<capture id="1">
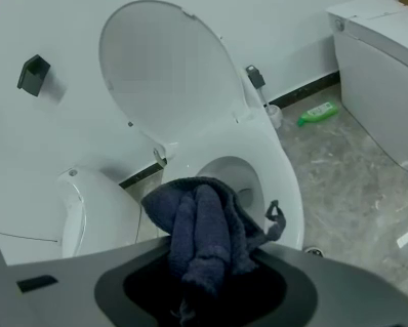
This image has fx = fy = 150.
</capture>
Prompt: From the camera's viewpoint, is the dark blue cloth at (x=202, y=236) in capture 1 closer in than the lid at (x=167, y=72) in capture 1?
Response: yes

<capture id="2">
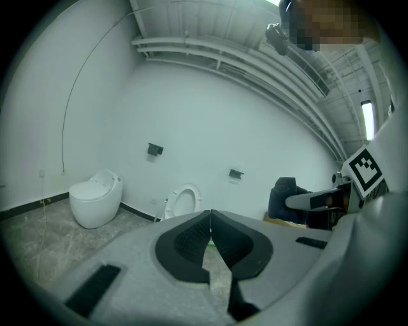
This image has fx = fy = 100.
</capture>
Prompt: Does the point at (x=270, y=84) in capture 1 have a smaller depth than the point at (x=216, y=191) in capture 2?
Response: yes

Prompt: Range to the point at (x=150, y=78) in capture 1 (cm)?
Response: 38.5 centimeters

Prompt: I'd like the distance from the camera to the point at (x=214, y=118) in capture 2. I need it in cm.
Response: 128.6 centimeters

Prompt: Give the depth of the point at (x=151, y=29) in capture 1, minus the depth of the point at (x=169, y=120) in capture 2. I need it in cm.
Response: -93.5 centimeters

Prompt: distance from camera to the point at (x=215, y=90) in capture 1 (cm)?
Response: 40.8 centimeters

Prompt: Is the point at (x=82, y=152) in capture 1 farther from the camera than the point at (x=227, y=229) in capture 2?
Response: yes

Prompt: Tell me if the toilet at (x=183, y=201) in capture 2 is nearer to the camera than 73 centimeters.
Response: no

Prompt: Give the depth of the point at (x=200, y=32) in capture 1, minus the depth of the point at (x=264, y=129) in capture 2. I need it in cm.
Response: -106.9 centimeters

